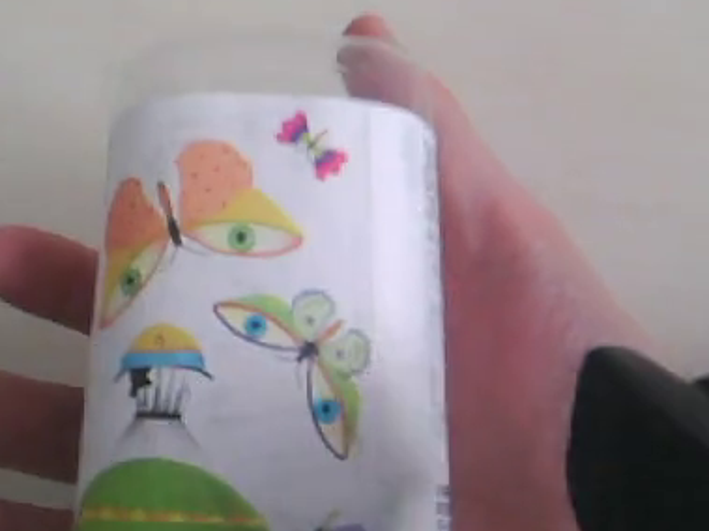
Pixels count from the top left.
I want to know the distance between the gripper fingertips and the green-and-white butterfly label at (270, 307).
1.4 cm

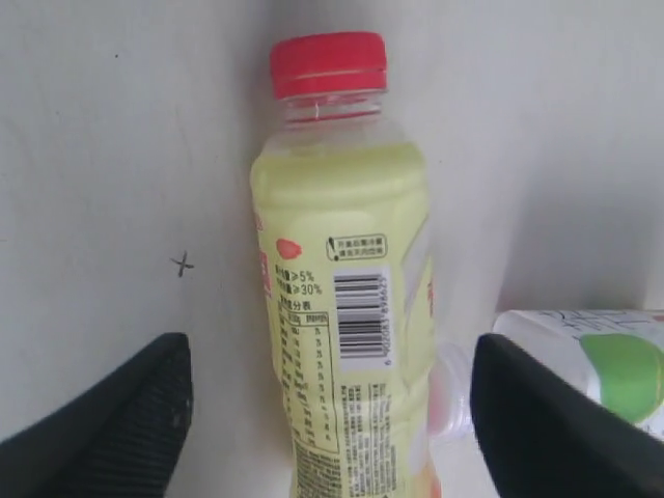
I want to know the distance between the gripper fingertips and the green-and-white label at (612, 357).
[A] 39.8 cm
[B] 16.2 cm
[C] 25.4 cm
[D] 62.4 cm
[B]

